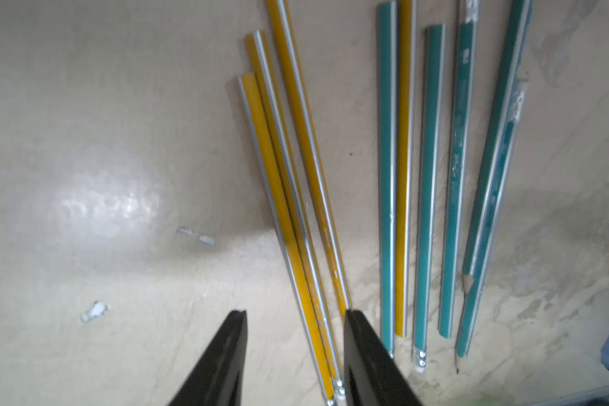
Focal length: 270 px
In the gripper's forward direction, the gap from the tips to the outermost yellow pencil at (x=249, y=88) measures 3.6 cm.
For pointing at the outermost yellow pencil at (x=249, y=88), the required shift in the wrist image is up.
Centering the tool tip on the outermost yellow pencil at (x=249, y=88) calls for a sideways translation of 1.8 cm to the left.
